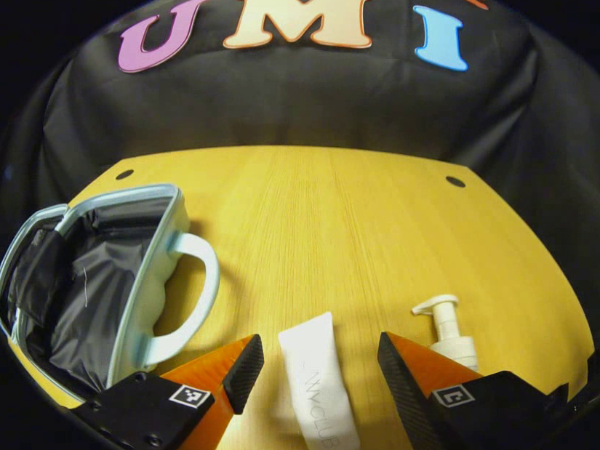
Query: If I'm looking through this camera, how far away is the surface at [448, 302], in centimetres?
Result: The camera is 17.4 centimetres from the surface at [448, 302].
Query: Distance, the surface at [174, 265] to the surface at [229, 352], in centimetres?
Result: About 15.8 centimetres.
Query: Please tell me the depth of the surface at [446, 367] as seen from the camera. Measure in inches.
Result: I'd estimate 3.0 inches.
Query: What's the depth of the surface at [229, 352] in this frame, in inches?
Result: Approximately 4.3 inches.
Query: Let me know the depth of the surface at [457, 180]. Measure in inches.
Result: Close to 18.3 inches.
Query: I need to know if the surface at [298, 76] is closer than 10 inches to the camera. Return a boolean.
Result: false
